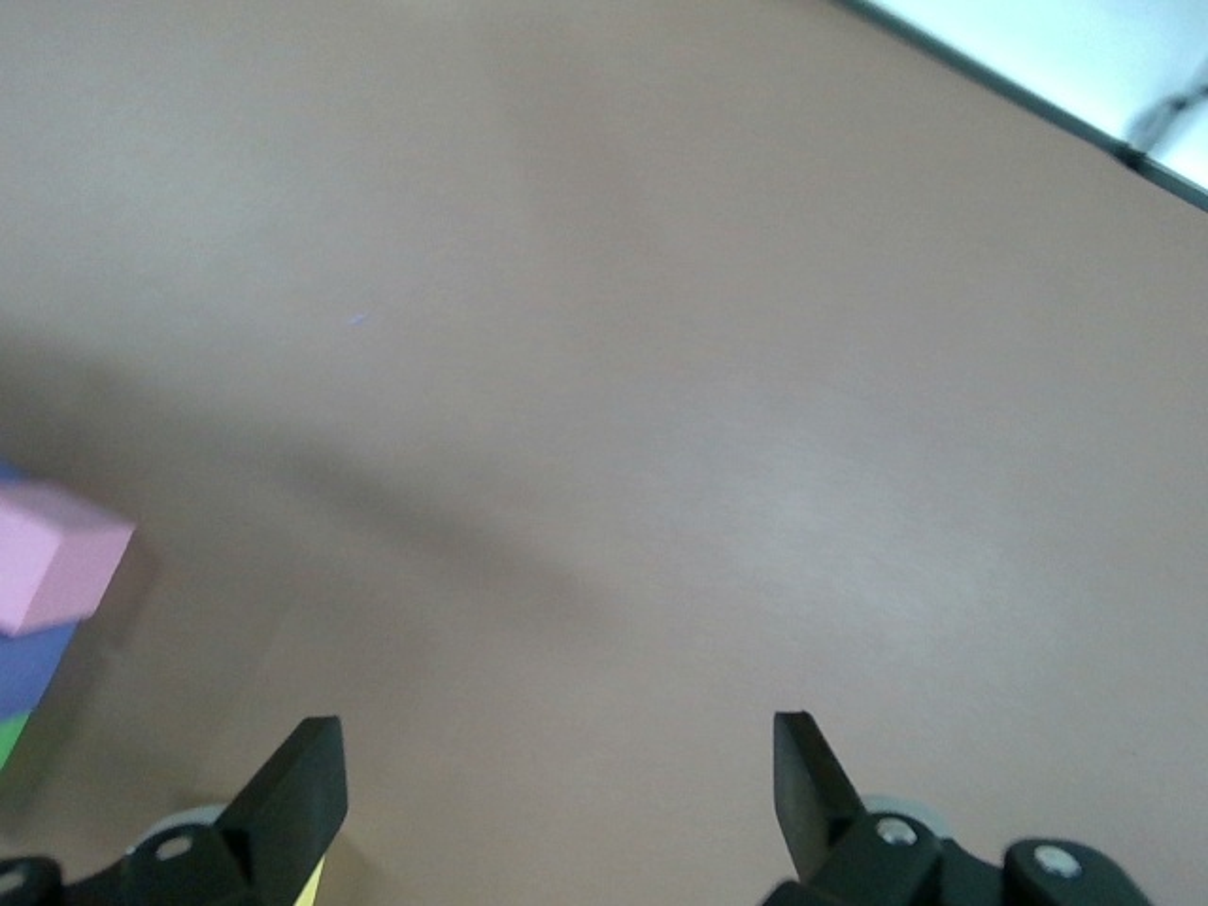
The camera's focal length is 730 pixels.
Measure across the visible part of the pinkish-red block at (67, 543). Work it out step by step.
Physical size: about 8.1 cm
Endpoints: (67, 491), (67, 621)
Apparent size = 621 - 491 = 130 px
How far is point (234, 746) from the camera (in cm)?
44.9
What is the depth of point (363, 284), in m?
0.462
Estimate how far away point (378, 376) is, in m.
0.460
